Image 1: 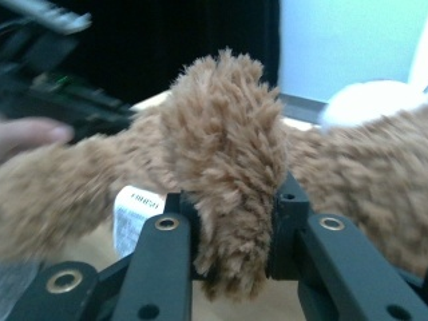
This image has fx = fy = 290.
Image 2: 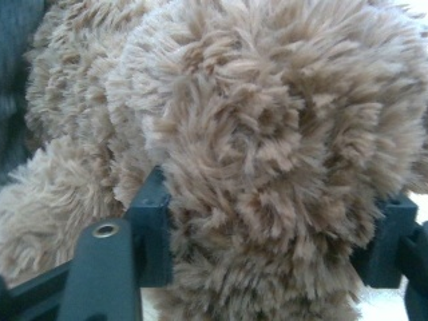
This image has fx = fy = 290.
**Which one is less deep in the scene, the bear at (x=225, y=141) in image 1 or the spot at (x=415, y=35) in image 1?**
It looks like the bear at (x=225, y=141) in image 1 is nearer.

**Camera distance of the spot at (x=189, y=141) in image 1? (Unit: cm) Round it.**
Around 8 cm.

